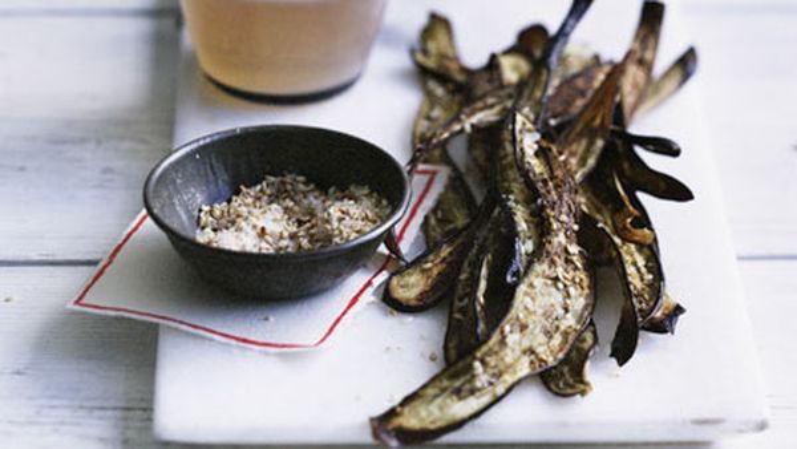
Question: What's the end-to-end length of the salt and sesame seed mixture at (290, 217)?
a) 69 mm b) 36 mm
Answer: a

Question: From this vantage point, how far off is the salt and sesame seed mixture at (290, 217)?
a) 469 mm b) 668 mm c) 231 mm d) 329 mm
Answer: b

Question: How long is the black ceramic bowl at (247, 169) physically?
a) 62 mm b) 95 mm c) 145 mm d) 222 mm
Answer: b

